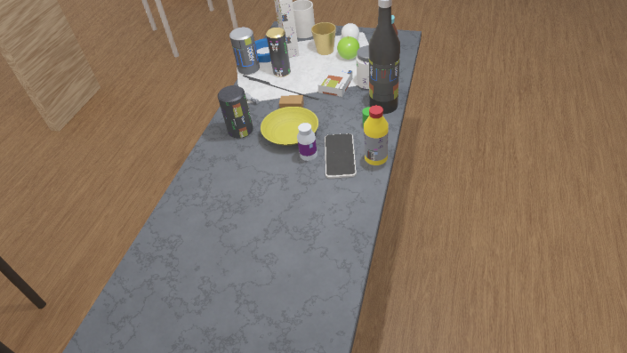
What's the depth to the block near (291, 100)?
1.29 meters

Work out whether point (55, 89) or the mug near (303, 18) is the more distant one.
Point (55, 89)

Find the depth of the box near (335, 82).
1.32 meters

